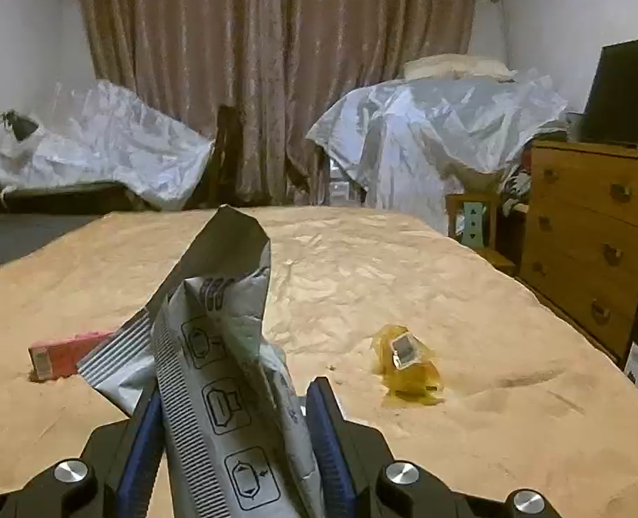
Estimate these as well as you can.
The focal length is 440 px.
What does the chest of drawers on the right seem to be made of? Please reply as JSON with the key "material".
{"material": "wood"}
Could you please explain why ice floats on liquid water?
Ice floats because it is less dense than liquid water.
At what distance from the camera does the yellow wrapper near (409,363) appear (metres)? Leave out the unit.
0.413
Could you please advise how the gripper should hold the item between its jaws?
Please keep a gentle but steady grip so that it neither slips nor gets crushed further.
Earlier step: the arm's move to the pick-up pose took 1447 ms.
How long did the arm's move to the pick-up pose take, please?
1447 ms
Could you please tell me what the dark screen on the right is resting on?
On top of the wooden dresser
